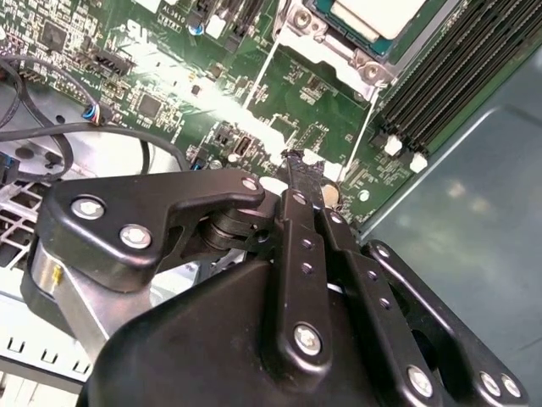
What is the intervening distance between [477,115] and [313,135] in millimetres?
95

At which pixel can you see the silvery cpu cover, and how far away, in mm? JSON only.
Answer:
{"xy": [364, 58], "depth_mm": 178}

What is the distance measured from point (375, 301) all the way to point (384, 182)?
0.153m

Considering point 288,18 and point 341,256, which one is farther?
point 288,18

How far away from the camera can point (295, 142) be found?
0.684 feet

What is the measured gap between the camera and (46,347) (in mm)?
192

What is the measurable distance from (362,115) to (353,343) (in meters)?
0.152

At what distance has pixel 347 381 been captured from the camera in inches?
2.61

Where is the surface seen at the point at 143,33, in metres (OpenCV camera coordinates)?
(-0.067, -0.089, 0.177)

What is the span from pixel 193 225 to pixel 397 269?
0.069 metres

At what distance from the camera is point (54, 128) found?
0.189 meters

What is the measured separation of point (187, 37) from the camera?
0.584ft

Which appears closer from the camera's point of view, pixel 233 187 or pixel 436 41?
pixel 233 187

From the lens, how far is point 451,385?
84 mm

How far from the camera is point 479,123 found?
191 millimetres

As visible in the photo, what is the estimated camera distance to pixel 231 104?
7.76 inches

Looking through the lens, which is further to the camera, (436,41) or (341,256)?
(436,41)

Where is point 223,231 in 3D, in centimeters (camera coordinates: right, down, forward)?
(-1.5, 1.0, 11.0)
